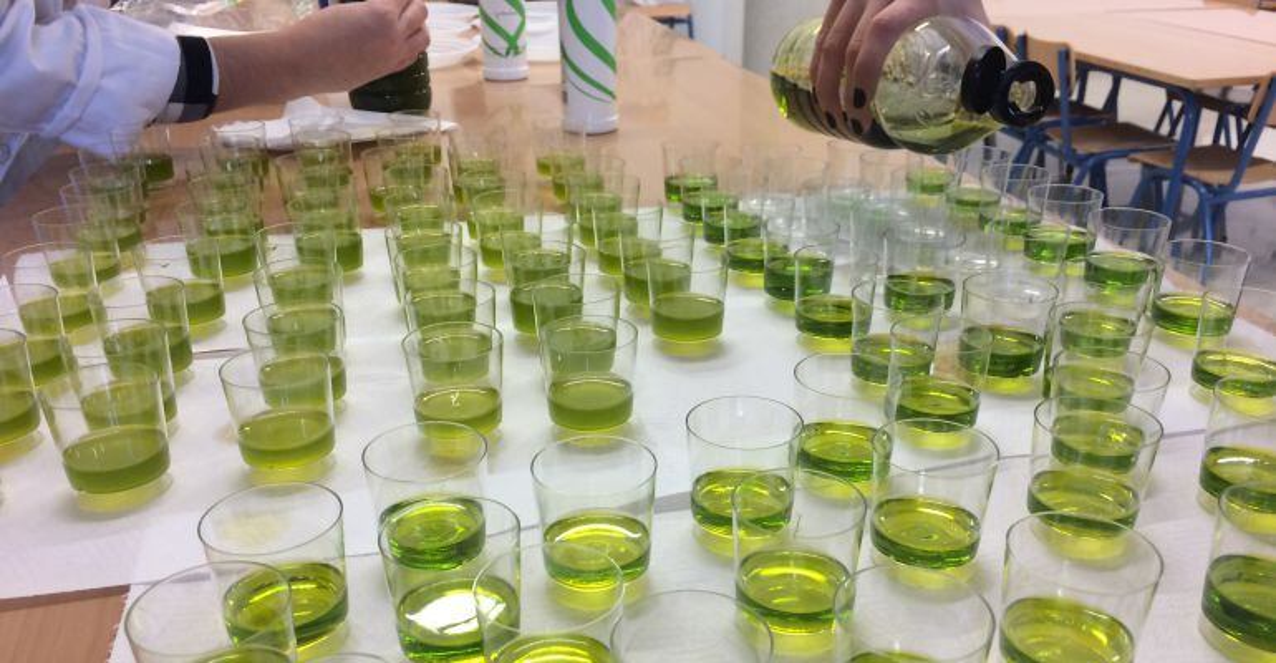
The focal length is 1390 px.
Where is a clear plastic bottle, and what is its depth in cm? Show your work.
Position in the image: (923, 87)
Opposite edges: (771, 87), (1053, 87)
Apparent size = 1053 - 771 = 282 px
Physical size: about 20.1 cm
Distance = focal length * physical size / apparent size = 1390 * 20.1 / 282 = 99.1 cm
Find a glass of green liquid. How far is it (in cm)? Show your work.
Position in the image: (796, 551)
Opposite edges: (796, 469), (796, 653)
Apparent size = 653 - 469 = 184 px
Physical size: about 9.4 cm
Distance = focal length * physical size / apparent size = 1390 * 9.4 / 184 = 71.0 cm
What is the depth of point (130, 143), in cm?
128.9
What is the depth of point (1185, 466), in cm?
82.5
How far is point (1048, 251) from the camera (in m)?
1.079
